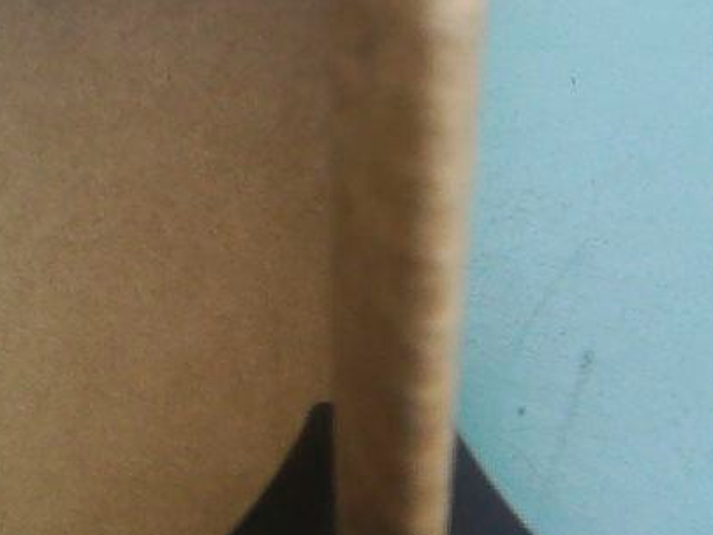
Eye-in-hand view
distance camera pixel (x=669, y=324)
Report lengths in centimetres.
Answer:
40.4 centimetres
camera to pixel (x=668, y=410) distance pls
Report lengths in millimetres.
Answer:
393 millimetres
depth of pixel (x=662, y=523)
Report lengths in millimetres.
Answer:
380 millimetres
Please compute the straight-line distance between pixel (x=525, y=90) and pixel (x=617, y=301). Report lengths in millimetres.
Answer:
119 millimetres
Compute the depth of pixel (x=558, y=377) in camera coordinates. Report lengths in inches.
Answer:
15.9 inches
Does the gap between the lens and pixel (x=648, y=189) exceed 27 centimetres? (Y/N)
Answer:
Y
